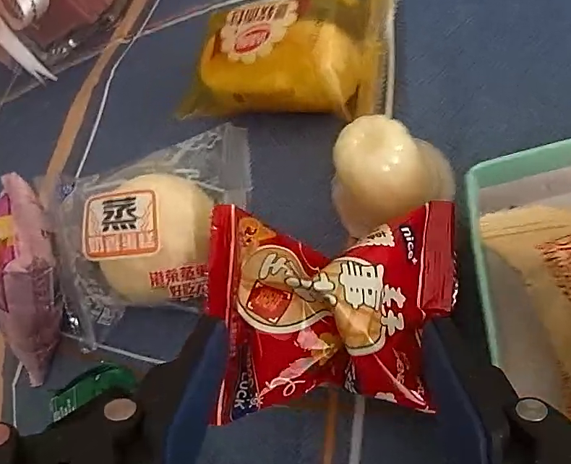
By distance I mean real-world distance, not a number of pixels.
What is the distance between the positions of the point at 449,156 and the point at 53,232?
162 millimetres

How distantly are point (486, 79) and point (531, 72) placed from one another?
20 mm

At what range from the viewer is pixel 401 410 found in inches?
5.20

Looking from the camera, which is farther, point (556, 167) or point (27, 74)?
point (27, 74)

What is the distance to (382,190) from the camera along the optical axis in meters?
0.136

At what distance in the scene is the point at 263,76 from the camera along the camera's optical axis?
0.172 metres

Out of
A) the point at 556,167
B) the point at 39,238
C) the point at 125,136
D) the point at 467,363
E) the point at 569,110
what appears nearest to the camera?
the point at 467,363

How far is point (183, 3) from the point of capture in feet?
0.963

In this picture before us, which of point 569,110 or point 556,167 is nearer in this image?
point 556,167

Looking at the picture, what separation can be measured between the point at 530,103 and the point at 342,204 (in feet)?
0.277

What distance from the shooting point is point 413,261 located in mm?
118

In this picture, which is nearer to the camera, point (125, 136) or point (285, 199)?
point (285, 199)

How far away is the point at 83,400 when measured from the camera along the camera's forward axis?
0.520 feet

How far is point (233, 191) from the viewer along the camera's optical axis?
0.175m

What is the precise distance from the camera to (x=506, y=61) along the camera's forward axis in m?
0.160

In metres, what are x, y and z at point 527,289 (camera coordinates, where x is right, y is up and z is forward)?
(0.063, -0.016, 0.103)

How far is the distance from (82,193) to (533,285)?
15.8 centimetres

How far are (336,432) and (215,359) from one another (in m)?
0.063

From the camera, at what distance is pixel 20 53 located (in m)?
0.274

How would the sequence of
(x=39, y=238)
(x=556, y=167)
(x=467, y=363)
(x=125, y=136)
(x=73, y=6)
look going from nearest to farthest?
(x=467, y=363)
(x=556, y=167)
(x=39, y=238)
(x=125, y=136)
(x=73, y=6)

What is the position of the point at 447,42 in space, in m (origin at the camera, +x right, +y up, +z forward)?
(0.071, 0.084, 0.176)

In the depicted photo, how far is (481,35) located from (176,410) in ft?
0.610

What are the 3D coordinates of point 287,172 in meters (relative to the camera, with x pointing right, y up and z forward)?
(0.001, 0.025, 0.189)
